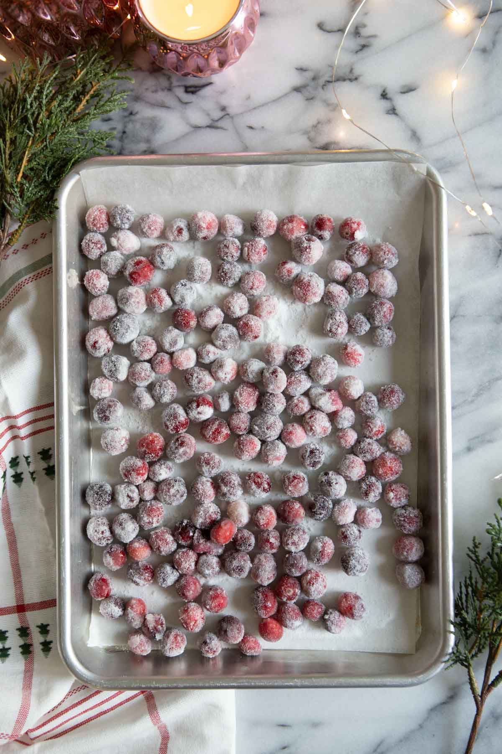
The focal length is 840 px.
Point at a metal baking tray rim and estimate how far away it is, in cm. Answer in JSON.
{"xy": [441, 428], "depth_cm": 51.7}
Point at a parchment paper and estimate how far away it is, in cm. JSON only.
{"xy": [289, 325], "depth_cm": 54.0}
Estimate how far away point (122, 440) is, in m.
0.535
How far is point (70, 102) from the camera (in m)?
0.515
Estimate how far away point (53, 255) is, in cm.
52.7
